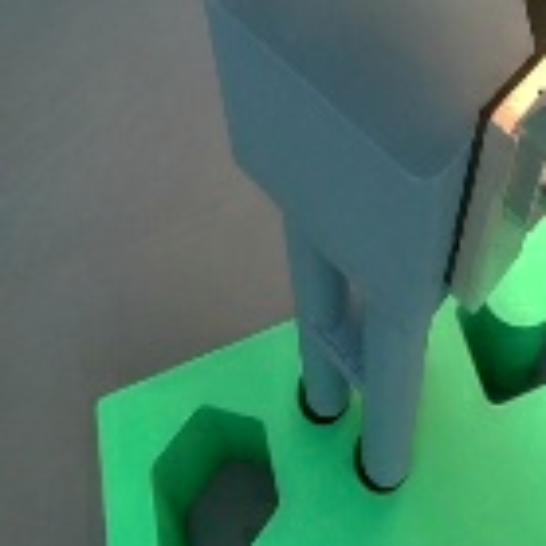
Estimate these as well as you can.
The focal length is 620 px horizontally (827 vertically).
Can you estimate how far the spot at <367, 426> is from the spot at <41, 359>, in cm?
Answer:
21.0 centimeters
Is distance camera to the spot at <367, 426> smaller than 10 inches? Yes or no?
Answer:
yes
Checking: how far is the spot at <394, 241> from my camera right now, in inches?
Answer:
5.0 inches
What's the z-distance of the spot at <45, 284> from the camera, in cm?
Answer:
36.3 centimeters
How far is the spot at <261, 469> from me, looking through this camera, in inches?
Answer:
11.5 inches
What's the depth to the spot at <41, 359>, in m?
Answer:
0.344 meters
